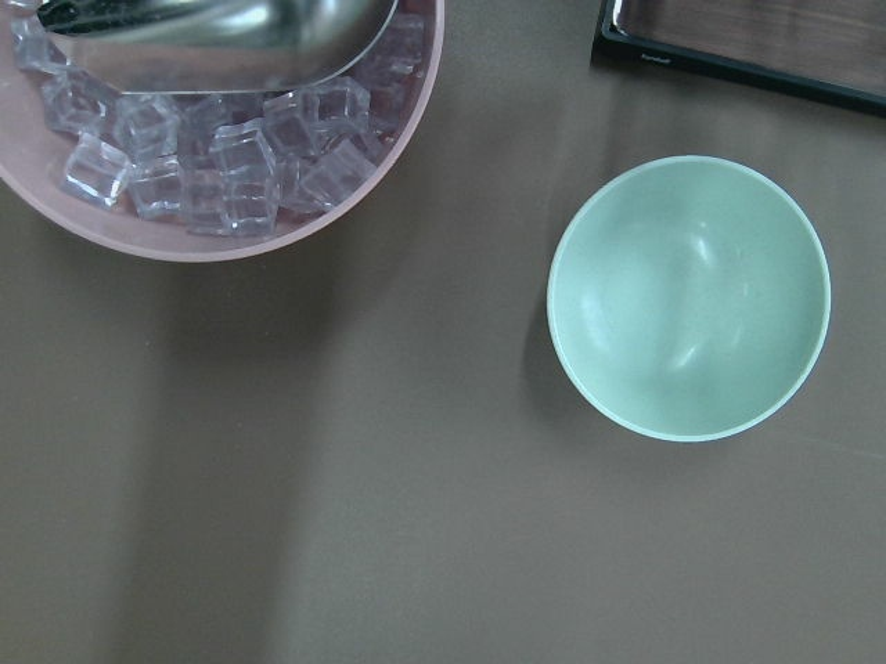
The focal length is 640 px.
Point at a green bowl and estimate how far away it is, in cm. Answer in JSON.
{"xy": [690, 282], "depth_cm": 35.2}
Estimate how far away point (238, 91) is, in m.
0.273
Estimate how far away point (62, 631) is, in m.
0.354
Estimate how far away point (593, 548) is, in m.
0.364
